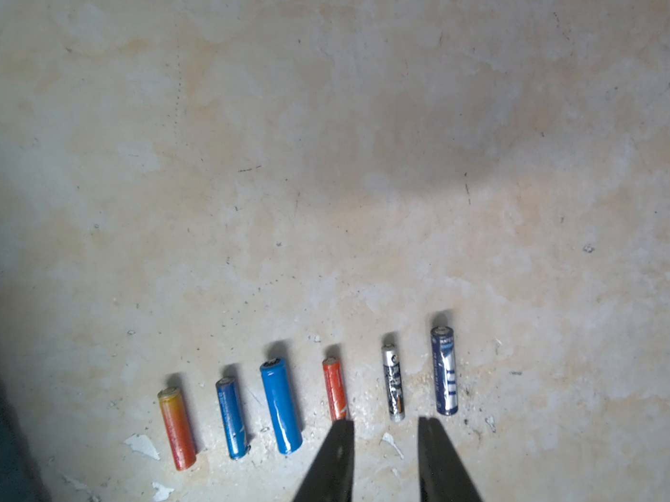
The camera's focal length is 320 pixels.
Operator: Give me the depth of the surface at <133, 134>. (in cm) Return JSON.
Robot: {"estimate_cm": 18.4}
Operator: Camera-to-surface at <211, 201> range? (in cm) Return JSON.
Robot: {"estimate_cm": 18.6}
Operator: At what distance from the camera does the surface at <285, 23> appear? (in cm) Return JSON.
Robot: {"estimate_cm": 17.8}
Operator: What's the spatial distance between the surface at <285, 23> and the surface at <518, 299>? (in cm) Return JSON.
Robot: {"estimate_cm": 20.0}
